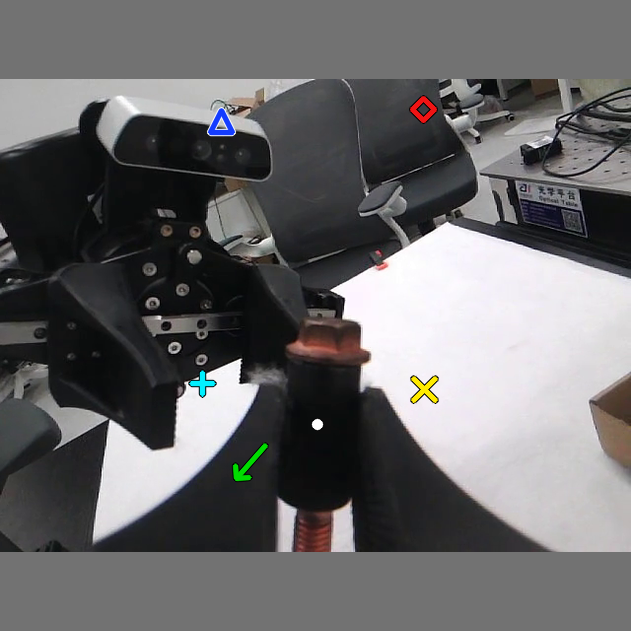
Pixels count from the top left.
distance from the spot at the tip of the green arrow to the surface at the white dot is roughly 2.7 cm
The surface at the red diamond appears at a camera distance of 194.7 cm.
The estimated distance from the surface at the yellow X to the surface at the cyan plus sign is 35.0 cm.
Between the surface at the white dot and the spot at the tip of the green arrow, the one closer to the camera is the spot at the tip of the green arrow.
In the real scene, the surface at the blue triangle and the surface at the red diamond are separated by 191.5 cm, point to point.
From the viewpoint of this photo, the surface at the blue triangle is 21.3 cm away.
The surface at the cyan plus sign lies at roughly 69.5 cm from the camera.
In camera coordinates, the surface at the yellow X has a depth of 47.9 cm.
